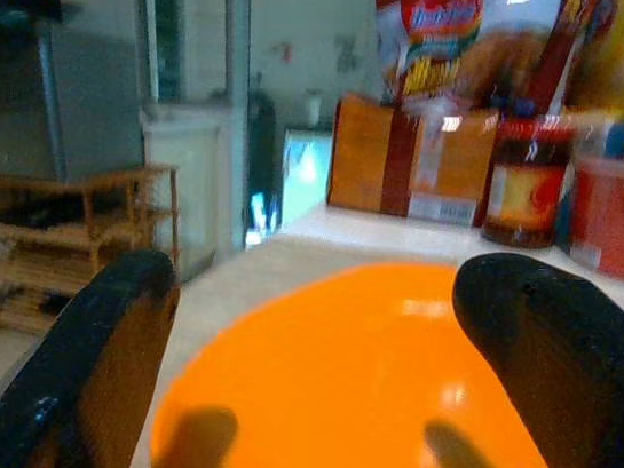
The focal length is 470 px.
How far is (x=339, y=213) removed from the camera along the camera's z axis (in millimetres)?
511

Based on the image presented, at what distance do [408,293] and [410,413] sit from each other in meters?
0.09

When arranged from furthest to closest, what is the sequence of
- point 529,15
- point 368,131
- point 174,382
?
point 368,131 > point 529,15 > point 174,382

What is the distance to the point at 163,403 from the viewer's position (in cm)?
14.7

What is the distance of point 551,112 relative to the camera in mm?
438

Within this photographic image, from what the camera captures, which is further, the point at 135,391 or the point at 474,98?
the point at 474,98

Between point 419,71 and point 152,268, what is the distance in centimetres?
43.4

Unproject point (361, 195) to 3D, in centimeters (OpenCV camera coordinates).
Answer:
(5.3, -4.3, 51.2)

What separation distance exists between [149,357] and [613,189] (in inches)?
14.23

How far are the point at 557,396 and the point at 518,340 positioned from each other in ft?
0.04

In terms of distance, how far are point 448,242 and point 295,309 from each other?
0.24 meters

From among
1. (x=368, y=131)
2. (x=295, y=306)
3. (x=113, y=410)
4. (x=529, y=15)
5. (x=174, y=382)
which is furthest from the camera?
(x=368, y=131)

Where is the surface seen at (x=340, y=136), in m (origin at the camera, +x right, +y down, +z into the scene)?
(0.030, -0.106, 0.504)

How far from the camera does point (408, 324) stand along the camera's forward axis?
240 millimetres

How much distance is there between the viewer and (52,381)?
0.06 meters

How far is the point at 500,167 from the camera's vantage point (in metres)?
0.42

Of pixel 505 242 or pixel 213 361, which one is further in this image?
pixel 505 242

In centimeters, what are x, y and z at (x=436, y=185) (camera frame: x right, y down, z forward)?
(12.7, -4.9, 47.8)

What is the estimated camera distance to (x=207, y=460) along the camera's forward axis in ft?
0.47

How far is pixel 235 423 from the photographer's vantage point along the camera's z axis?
16.1 centimetres

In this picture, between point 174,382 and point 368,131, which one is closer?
point 174,382

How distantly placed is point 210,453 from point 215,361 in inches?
1.62

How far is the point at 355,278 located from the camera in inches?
10.52
